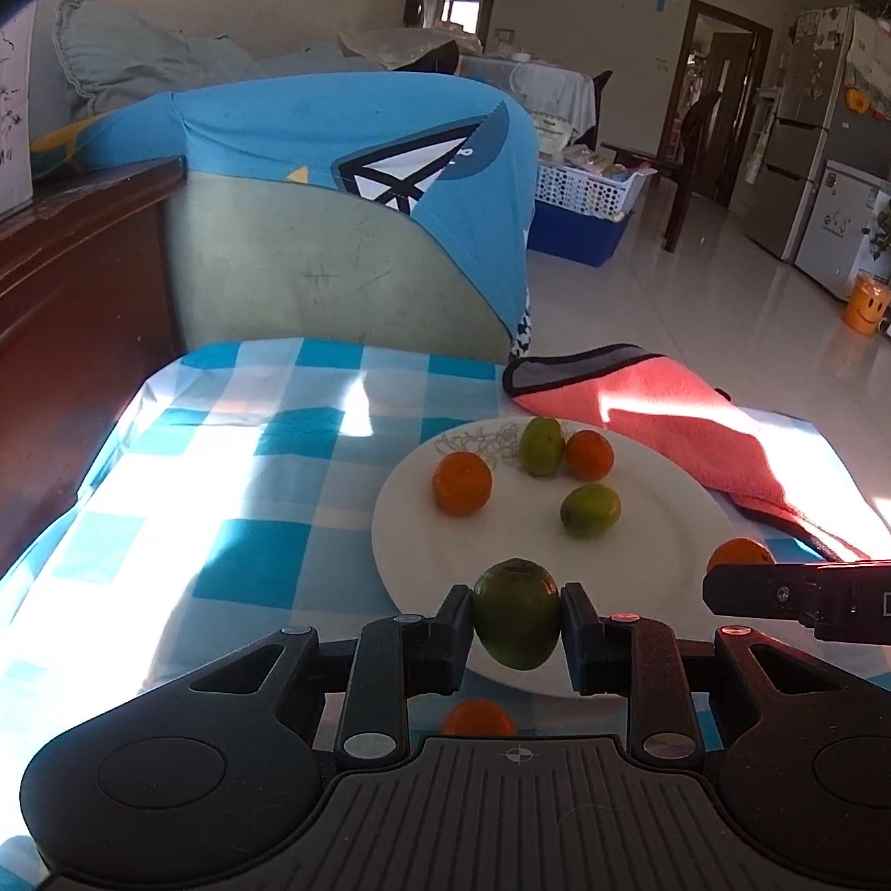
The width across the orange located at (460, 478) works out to 32 millimetres.
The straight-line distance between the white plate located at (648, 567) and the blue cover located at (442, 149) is 317 millimetres.
